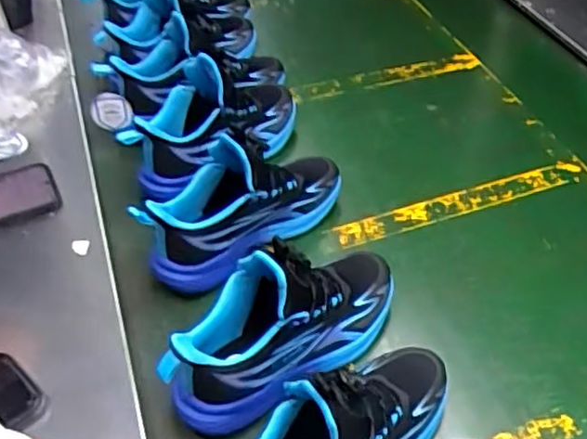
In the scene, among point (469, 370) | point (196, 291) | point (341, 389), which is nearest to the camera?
point (341, 389)

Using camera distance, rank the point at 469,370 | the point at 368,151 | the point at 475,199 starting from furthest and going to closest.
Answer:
1. the point at 368,151
2. the point at 475,199
3. the point at 469,370

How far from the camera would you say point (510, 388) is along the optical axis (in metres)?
0.609

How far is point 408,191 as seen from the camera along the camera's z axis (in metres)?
0.801

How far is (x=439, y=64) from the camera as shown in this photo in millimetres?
1017

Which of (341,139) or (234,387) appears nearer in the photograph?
(234,387)

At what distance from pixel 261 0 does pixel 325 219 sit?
1.985 ft

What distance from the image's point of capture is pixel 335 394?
18.29 inches

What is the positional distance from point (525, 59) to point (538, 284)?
543 millimetres

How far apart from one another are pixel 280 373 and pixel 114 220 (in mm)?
348

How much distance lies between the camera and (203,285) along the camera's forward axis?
69.0cm

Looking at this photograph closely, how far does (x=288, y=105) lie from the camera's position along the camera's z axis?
857mm

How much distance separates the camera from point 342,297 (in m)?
0.614

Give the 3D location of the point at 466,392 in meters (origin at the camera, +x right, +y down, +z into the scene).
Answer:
(0.169, 0.168, 0.608)

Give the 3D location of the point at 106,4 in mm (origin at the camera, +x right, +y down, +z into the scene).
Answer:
(-267, -316, 972)

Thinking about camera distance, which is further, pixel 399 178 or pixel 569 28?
pixel 569 28

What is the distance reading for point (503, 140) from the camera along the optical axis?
87.0cm

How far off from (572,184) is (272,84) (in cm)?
43.7

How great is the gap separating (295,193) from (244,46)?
376mm

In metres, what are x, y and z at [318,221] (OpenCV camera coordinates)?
(0.032, 0.002, 0.771)

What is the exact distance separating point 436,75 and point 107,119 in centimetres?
49.8

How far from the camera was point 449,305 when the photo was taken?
2.237ft

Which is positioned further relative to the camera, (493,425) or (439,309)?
(439,309)
